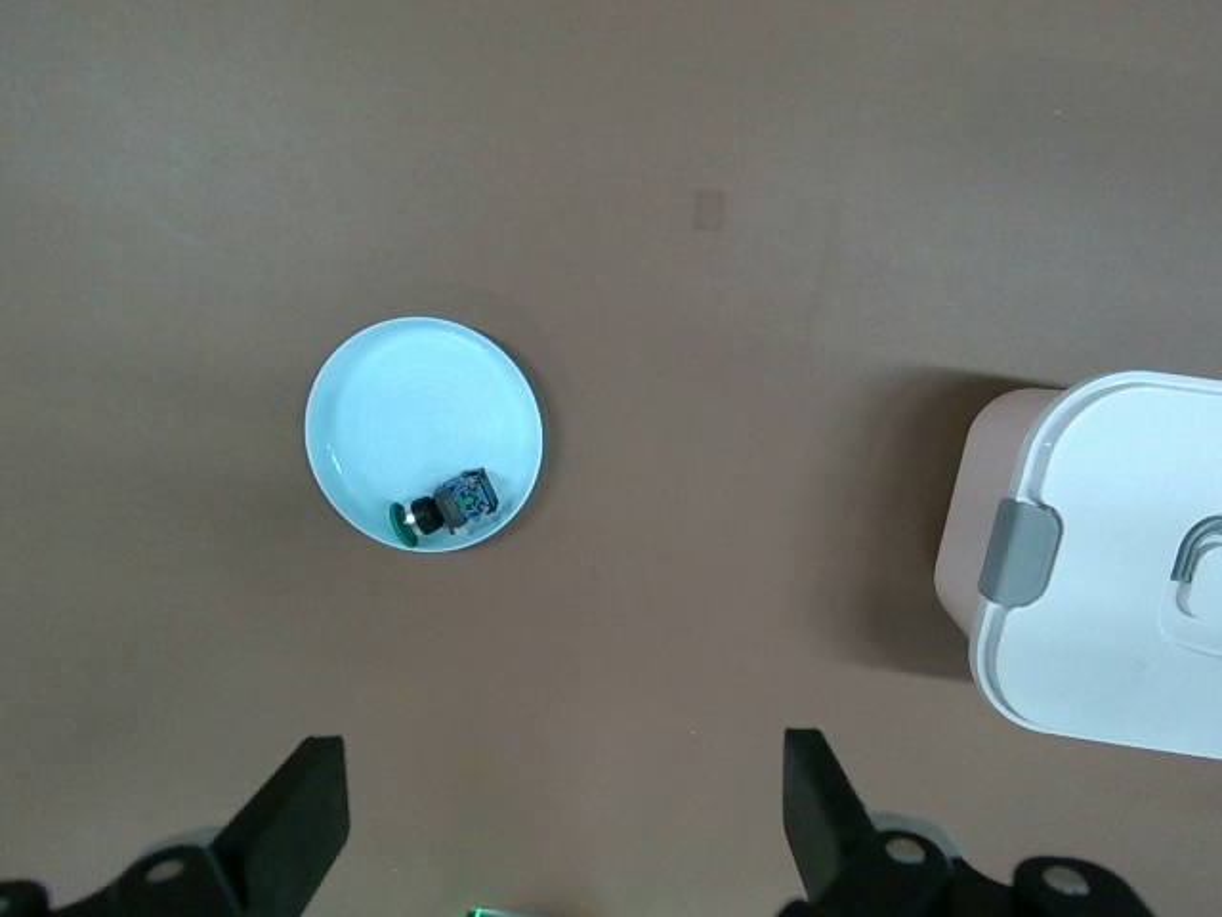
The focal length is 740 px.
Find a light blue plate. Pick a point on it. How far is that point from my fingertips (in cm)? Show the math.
Where the fingertips would meet: pixel (570, 746), depth ≈ 16.4 cm
Light blue plate: pixel (392, 402), depth ≈ 58.1 cm
Forward = object depth − fingertip depth = 58.1 − 16.4 = 41.7 cm
Right of the fingertips ≈ -16.6 cm
Down from the fingertips ≈ -11.3 cm
Total distance = √(forward² + right² + down²) = √(41.7² + (-16.6)² + (-11.3)²) = 46.3 cm
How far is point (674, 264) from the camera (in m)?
0.56
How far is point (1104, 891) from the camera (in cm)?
9.2
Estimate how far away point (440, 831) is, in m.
0.67
